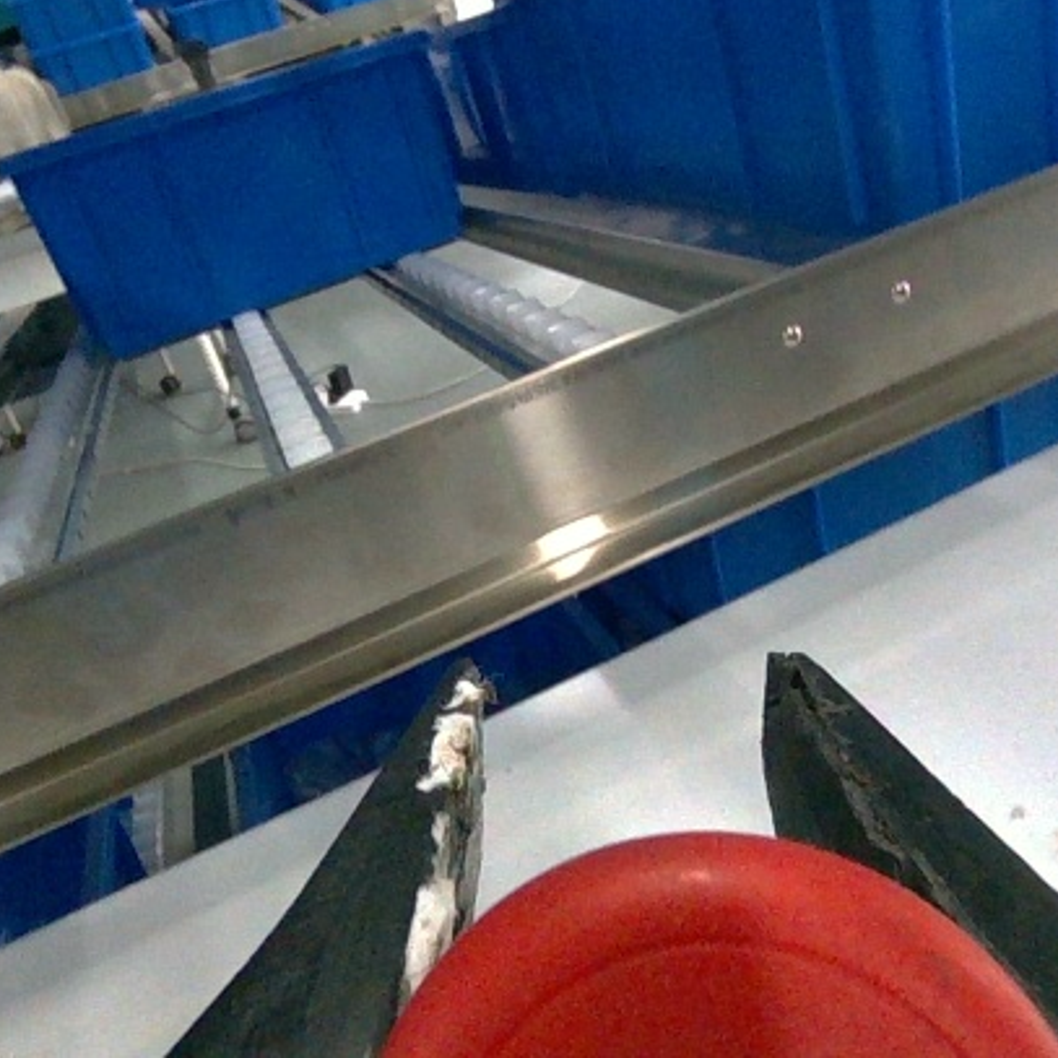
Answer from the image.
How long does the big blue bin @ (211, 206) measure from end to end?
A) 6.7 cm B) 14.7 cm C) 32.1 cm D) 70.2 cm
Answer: C
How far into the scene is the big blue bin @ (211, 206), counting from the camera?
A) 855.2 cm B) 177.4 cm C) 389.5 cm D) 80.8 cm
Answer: D
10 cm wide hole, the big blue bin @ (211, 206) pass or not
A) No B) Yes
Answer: A
